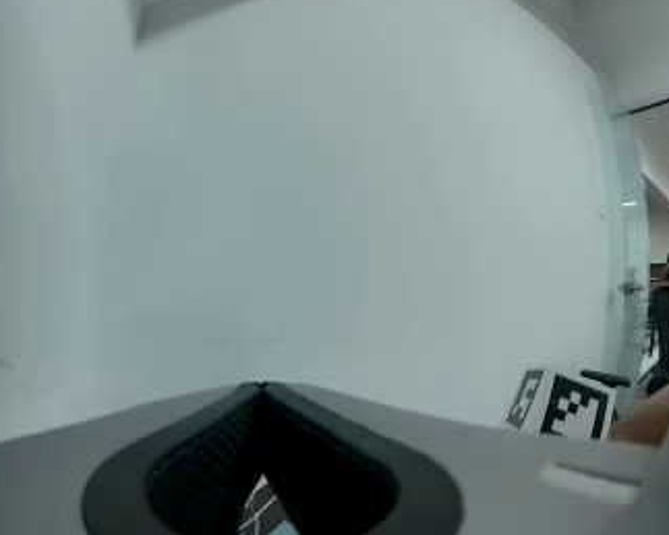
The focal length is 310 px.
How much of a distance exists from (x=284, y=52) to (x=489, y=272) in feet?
3.156

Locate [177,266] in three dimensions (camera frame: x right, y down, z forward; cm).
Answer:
(-34.3, 0.2, 62.9)

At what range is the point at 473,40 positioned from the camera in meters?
1.083

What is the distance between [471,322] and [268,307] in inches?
27.29

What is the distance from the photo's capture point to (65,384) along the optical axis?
0.374m

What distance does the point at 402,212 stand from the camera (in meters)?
0.898

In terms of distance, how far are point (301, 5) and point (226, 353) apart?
996 millimetres

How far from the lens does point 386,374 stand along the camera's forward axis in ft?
2.911

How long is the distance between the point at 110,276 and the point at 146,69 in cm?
50.6

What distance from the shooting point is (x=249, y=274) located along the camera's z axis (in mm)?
705

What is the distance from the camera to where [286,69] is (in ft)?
2.392

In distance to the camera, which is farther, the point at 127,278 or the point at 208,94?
the point at 208,94

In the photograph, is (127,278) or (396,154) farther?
(396,154)

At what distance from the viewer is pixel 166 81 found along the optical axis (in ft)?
1.946

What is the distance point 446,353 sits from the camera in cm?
99.4

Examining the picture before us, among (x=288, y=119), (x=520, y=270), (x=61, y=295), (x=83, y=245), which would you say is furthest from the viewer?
(x=520, y=270)

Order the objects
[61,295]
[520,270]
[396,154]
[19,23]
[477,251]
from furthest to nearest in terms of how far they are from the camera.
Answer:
[520,270] → [477,251] → [396,154] → [61,295] → [19,23]

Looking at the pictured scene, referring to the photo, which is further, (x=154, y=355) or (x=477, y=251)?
(x=477, y=251)

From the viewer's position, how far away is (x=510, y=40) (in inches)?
48.04

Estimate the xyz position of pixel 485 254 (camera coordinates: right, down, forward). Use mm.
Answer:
(524, -40, 1068)

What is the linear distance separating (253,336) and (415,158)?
2.256 ft

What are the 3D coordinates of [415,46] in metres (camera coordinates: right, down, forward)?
(0.307, -0.743, 0.933)

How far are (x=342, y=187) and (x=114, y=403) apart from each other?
30.10 inches
